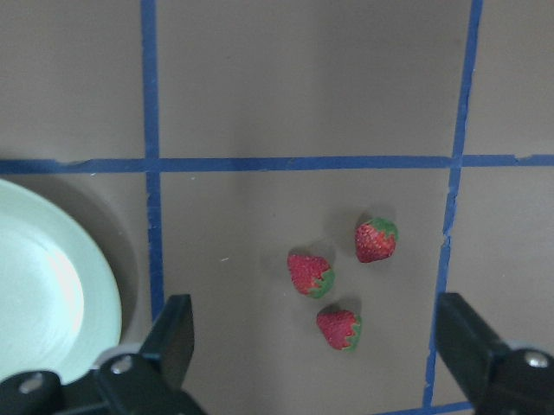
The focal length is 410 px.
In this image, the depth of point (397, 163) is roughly 0.32 m.
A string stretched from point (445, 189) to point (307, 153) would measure 0.12 m.
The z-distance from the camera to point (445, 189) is 0.33 m.
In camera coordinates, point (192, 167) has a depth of 0.29 m.
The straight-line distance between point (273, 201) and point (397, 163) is 0.10 m.
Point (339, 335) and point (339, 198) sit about 0.11 m from each other.
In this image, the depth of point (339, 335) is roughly 0.31 m.
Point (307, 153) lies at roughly 0.31 m from the camera.
